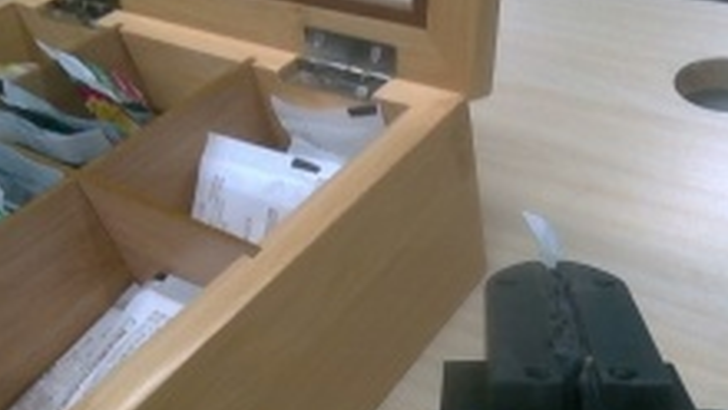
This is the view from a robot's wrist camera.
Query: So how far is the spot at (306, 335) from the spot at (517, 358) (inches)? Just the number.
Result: 4.3
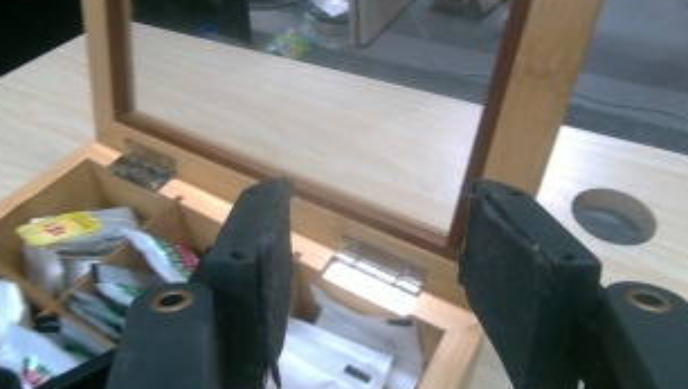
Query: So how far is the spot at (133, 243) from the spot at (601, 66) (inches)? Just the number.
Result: 69.2
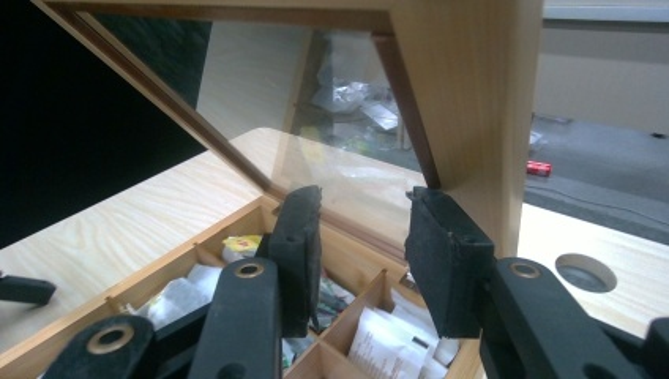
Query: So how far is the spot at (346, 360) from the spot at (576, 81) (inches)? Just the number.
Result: 60.7
